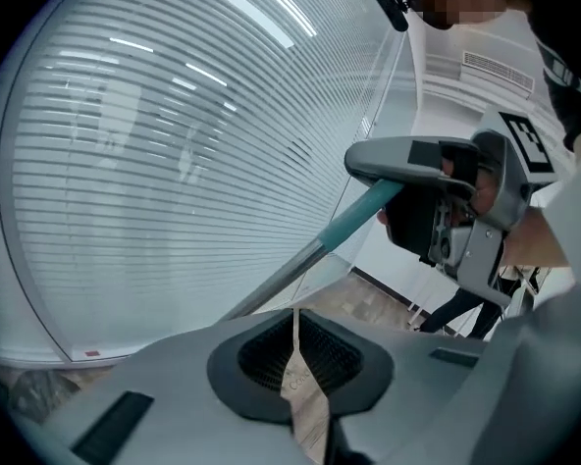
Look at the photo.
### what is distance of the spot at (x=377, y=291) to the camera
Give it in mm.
1707 millimeters

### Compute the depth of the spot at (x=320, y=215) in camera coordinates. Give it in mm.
708 millimeters

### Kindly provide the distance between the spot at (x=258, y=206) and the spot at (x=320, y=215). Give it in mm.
353 millimeters

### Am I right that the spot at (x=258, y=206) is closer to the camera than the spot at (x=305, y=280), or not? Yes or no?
yes

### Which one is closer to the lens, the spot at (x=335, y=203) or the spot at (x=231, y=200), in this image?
the spot at (x=231, y=200)

